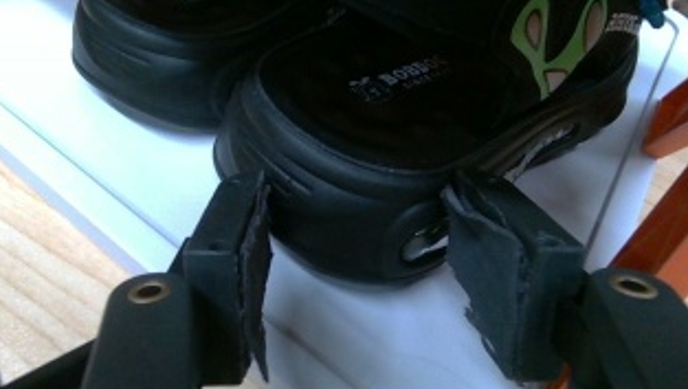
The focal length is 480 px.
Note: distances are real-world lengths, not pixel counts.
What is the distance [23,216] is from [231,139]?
7.4cm

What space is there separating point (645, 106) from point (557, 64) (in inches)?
4.07

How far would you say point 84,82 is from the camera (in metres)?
0.15

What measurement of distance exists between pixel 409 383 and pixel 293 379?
0.03 metres

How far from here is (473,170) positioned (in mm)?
92

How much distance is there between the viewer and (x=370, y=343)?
0.12 m

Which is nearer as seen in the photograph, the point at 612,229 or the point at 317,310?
the point at 317,310

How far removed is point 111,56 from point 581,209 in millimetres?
150

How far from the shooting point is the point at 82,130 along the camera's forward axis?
14.2cm

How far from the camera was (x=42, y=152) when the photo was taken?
5.28 inches

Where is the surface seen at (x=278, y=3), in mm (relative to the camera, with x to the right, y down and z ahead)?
(-22, -62, 152)

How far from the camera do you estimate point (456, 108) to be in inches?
4.03

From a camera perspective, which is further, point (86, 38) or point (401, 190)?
point (86, 38)

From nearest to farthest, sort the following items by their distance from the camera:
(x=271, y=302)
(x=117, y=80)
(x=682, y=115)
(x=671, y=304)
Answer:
(x=671, y=304), (x=271, y=302), (x=117, y=80), (x=682, y=115)

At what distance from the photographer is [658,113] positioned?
18.1cm

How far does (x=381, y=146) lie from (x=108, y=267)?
0.278ft

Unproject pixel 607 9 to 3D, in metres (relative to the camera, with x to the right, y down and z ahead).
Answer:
(0.065, -0.046, 0.118)

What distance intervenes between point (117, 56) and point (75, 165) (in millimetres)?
34

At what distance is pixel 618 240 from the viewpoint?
0.14 metres

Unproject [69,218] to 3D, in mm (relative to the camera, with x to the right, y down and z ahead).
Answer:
(-78, 7, 132)

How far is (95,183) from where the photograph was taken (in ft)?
0.43

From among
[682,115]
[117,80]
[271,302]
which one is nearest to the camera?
[271,302]

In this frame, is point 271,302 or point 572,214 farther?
point 572,214
